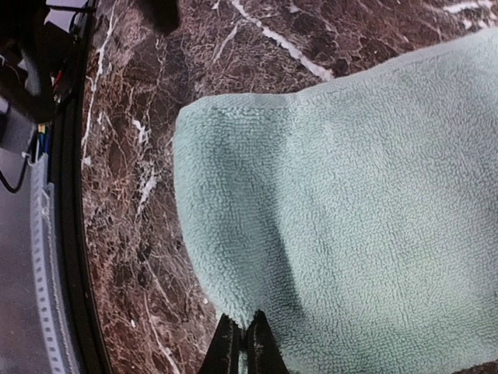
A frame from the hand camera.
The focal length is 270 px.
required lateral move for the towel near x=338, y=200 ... Right
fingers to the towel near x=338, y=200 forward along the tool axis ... 2.6 cm
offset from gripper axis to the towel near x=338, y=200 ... 3.7 cm right; 4.0 cm up
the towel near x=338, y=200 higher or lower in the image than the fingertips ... Higher
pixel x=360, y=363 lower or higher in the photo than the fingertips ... Lower
